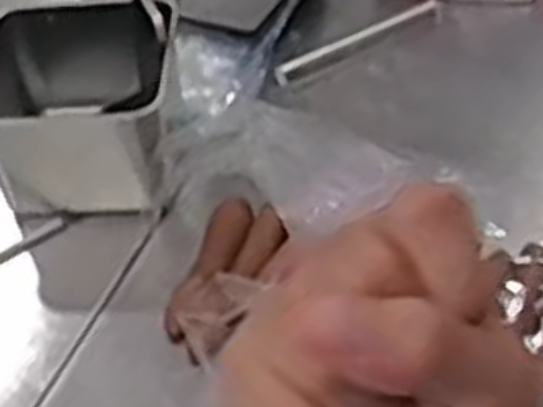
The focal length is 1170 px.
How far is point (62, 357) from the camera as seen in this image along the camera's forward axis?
0.95 metres

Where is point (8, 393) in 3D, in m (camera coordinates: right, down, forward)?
(-0.209, 0.151, 0.926)

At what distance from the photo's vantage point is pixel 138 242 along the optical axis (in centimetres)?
101.6

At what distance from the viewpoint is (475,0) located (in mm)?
1216

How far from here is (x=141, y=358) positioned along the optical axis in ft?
2.96

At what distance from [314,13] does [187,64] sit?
0.19 m

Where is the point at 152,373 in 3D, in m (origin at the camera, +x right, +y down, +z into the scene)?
(-0.092, 0.131, 0.899)

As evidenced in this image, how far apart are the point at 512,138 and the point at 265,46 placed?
0.26m

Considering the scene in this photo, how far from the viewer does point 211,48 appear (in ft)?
3.79

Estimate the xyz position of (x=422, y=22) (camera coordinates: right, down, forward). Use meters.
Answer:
(0.159, -0.191, 1.231)

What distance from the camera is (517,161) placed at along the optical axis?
1.08m

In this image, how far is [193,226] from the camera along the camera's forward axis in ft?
3.48

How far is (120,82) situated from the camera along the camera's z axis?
1.13 meters

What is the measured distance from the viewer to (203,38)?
1.16 metres

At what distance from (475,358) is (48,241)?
2.686ft
